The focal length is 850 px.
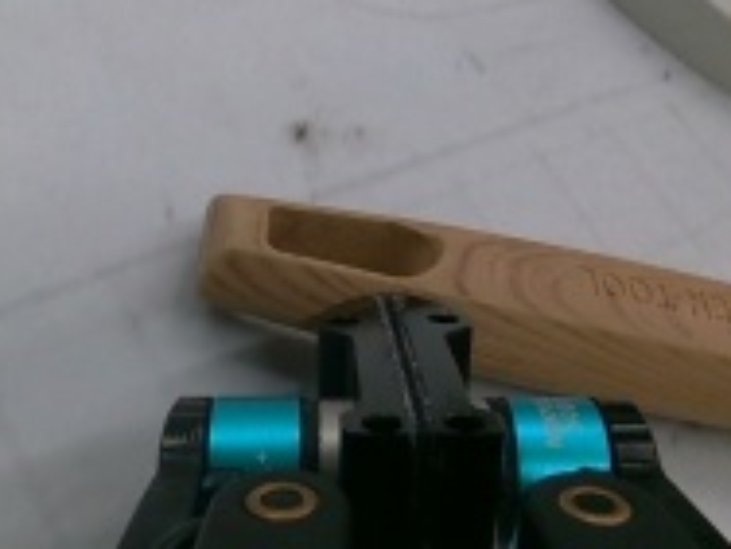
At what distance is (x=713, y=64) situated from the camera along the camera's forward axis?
0.18 meters

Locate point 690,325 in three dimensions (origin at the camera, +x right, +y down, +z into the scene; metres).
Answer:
(0.044, 0.007, 0.119)

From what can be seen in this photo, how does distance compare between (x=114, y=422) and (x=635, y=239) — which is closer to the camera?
(x=114, y=422)

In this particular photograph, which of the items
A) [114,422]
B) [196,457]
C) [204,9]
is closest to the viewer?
[196,457]

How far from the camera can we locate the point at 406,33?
0.15m

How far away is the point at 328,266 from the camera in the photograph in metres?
0.10

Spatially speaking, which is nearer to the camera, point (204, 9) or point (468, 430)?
point (468, 430)

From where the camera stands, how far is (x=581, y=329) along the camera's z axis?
106 mm

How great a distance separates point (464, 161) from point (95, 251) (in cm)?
6.4

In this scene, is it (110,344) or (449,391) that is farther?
(110,344)

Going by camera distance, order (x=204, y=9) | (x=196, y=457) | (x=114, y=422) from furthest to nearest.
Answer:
(x=204, y=9), (x=114, y=422), (x=196, y=457)

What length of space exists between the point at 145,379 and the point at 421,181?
0.187 feet

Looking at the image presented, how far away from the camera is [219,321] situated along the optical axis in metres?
0.10

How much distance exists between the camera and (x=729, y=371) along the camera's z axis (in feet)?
0.40

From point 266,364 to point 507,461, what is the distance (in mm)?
32

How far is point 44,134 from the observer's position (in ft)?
0.38

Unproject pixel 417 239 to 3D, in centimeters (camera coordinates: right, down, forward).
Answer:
(0.6, -0.4, 10.3)

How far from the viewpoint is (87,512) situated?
0.300ft

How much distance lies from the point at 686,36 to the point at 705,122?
21mm

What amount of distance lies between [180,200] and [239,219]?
0.070 ft

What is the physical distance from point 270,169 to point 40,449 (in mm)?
54

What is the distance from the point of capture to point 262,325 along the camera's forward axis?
100 millimetres

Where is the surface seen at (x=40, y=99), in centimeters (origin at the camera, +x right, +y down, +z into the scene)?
(-4.6, -2.5, 11.7)
